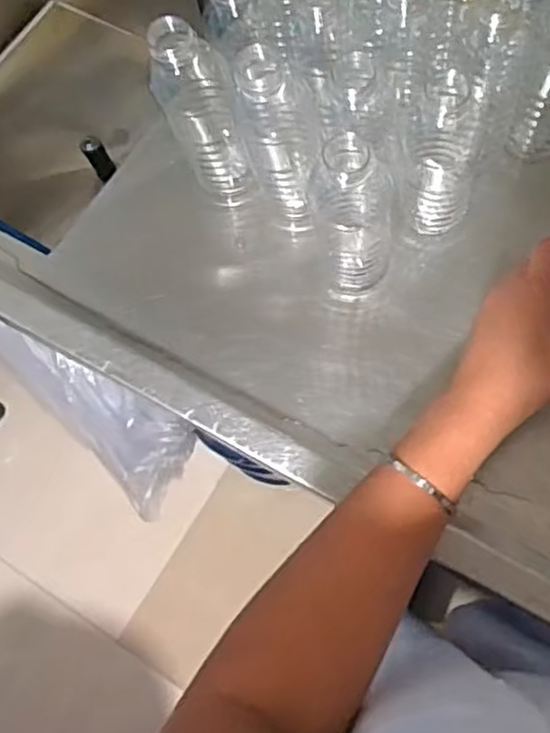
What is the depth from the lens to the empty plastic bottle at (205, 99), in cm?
50.5
